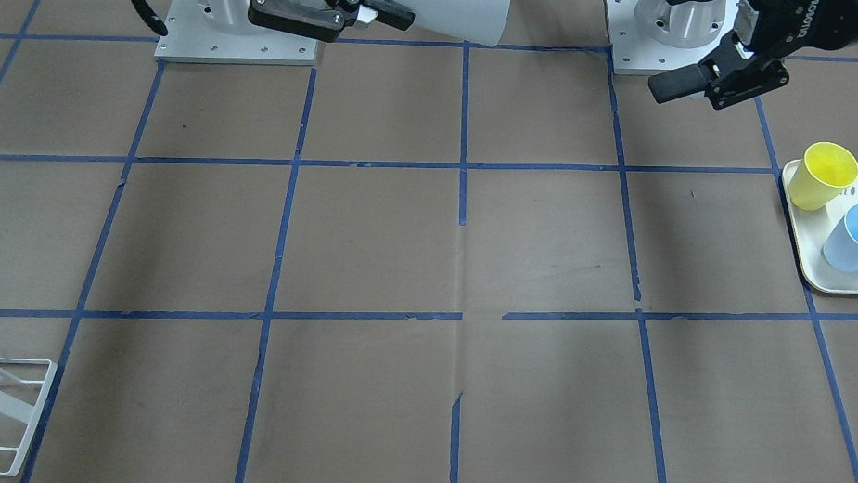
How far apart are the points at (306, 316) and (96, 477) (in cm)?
28.5
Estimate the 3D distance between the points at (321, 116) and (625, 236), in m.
0.499
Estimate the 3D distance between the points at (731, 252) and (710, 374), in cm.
18.5
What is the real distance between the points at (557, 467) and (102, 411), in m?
0.546
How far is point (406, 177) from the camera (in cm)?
95.2
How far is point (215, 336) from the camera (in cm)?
82.6
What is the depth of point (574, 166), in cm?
98.1
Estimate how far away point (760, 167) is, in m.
0.993
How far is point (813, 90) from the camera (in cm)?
108.2
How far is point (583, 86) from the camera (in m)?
1.054
